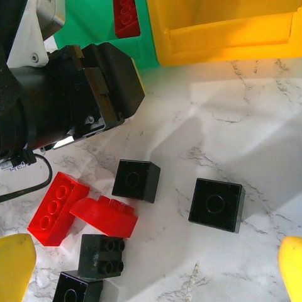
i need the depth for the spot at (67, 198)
Close to 23.6 cm.
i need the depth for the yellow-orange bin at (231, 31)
Close to 18.4 cm.
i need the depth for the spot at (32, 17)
Close to 14.7 cm.
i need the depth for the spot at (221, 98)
Close to 21.7 cm.
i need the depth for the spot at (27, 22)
Close to 14.6 cm.
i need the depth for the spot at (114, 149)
Close to 25.3 cm.
